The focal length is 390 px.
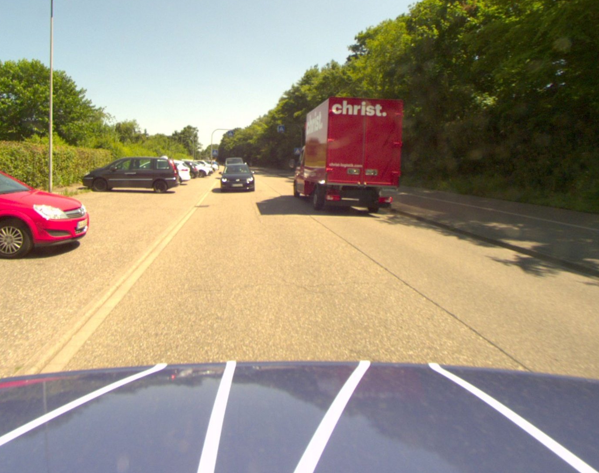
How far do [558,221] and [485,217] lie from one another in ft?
5.59

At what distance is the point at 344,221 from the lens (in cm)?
1220

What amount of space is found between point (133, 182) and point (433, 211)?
41.6 ft

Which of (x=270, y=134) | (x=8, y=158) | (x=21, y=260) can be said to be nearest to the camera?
(x=21, y=260)

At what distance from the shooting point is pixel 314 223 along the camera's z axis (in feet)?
37.3

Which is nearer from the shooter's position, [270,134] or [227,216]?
[227,216]

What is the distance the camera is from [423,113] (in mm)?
20699

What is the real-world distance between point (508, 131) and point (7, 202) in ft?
55.2

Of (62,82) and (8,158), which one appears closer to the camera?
(8,158)

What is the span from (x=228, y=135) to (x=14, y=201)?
48.9 metres

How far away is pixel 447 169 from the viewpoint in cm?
2116

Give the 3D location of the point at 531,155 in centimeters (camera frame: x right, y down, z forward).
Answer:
(853, -319, 1634)

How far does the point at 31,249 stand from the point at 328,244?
5.54 m

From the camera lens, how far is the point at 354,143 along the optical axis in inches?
414

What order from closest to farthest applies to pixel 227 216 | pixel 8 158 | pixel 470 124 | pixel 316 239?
pixel 316 239
pixel 227 216
pixel 8 158
pixel 470 124

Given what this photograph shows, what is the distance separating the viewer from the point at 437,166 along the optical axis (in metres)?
21.9

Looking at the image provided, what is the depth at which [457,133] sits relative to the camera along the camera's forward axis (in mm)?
17759

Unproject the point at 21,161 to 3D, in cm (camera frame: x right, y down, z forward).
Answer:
(-1089, -277, 1360)

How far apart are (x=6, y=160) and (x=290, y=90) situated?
39.5 m

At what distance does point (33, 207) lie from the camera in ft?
19.0

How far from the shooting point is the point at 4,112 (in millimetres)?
24818

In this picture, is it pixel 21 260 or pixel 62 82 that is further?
pixel 62 82

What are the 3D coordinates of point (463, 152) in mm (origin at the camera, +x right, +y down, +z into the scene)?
(8113, -4422, 21482)
